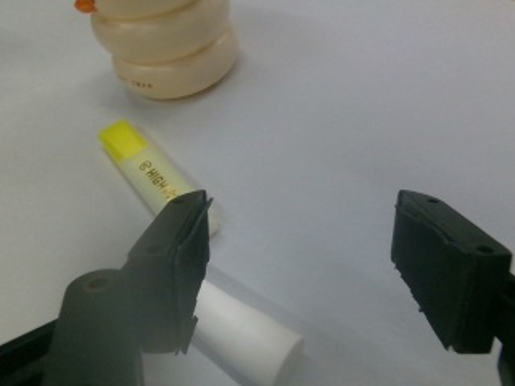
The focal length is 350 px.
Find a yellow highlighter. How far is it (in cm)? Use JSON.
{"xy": [160, 184], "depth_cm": 20.3}
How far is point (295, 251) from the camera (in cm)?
18.1
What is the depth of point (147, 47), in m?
0.233
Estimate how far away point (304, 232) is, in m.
0.187
